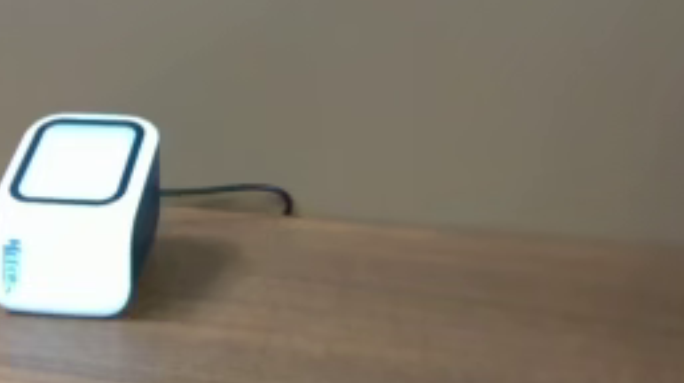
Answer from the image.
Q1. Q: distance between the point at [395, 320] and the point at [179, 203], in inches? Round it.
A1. 9 inches

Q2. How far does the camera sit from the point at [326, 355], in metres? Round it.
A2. 0.47 metres

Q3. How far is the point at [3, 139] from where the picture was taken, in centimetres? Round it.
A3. 65 centimetres

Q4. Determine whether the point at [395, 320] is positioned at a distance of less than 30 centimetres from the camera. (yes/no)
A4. No

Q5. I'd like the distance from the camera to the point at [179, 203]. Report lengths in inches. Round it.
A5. 26 inches

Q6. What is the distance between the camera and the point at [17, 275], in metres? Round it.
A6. 0.49 metres

